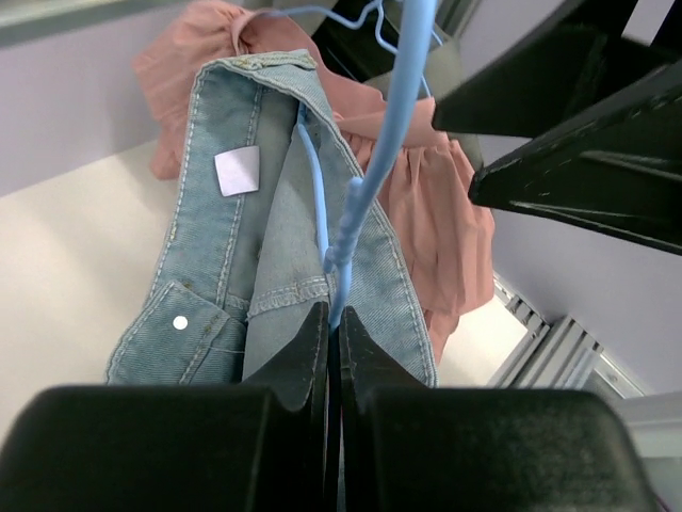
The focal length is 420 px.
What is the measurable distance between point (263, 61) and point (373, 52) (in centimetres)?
31.0

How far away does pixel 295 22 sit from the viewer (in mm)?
448

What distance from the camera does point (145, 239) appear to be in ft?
2.10

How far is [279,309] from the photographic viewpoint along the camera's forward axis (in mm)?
204

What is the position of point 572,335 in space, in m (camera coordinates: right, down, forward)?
(0.438, 0.144, 0.784)

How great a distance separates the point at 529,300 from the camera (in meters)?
0.82

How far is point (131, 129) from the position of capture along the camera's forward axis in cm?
68.4

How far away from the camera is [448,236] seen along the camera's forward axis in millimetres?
402

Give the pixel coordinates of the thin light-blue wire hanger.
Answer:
[382,149]

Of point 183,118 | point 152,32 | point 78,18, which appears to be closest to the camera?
point 78,18

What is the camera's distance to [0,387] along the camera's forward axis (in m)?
0.49

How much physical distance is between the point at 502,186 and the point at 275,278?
4.70 inches

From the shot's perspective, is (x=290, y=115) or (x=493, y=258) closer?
(x=290, y=115)

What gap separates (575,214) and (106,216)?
2.206ft

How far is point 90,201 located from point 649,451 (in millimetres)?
816

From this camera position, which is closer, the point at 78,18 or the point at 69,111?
the point at 78,18

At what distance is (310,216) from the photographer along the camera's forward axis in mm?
214

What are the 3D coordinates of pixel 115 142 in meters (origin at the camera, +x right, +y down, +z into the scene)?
(-0.376, -0.194, 0.682)
